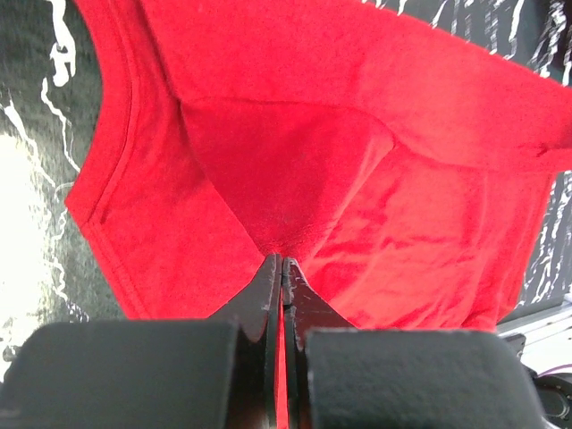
How far from the surface at (228,193) is the red cloth located at (295,179)?
A. 11.6 cm B. 8.0 cm C. 3.9 cm D. 5.6 cm

D

What's the depth to the red cloth located at (295,179)?
A. 48.4 cm B. 17.0 cm C. 28.7 cm

C

Work out how far the surface at (267,111) is from the camera's viewpoint.
A. 42.5 cm B. 62.6 cm C. 19.6 cm D. 28.8 cm

D

